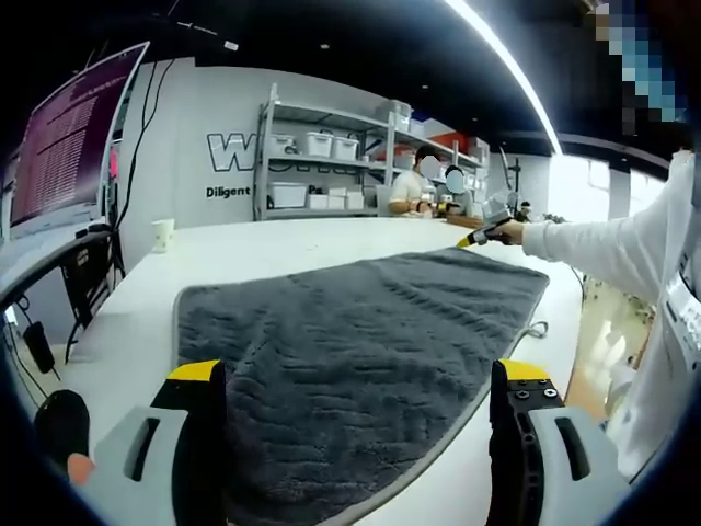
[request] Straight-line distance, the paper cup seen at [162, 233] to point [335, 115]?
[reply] 2394 mm
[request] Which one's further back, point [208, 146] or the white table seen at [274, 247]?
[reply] point [208, 146]
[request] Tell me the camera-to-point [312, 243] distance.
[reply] 637 mm
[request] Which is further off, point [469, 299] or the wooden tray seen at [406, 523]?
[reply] no wooden tray in this image
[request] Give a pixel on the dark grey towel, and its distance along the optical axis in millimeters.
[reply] [362, 329], 242 mm
